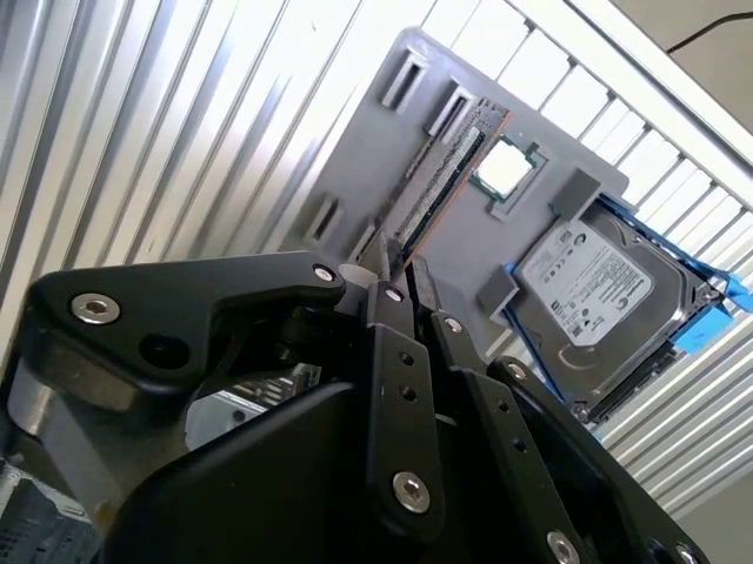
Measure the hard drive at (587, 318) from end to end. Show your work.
True span ≈ 10.0 cm
Endpoints: (545, 368), (652, 243)
Span in the image = sqrt((652 - 545)^2 + (368 - 243)^2) = 165 px
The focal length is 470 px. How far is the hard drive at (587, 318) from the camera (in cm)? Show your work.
Depth = focal length * true span / span in the image = 470 * 10.0 / 165 = 28.5 cm
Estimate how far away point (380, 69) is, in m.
0.308
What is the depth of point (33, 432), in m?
0.071
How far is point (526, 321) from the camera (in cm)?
33.8
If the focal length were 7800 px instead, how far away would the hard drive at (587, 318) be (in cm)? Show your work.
Depth = focal length * true span / span in the image = 7800 * 10.0 / 165 = 472.7 cm
